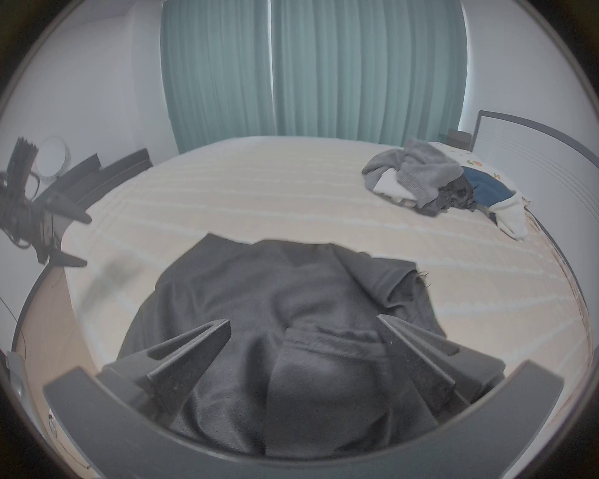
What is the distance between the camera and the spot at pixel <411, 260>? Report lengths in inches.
Its depth is about 7.8 in.
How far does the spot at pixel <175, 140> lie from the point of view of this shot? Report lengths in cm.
175.1 cm, roughly.
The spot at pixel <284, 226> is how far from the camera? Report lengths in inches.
10.2 in.
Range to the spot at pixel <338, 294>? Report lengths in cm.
That's 14.4 cm.
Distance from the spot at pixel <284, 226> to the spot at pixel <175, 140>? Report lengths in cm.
Roughly 271.6 cm in a straight line.
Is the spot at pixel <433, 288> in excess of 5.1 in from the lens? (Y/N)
Y
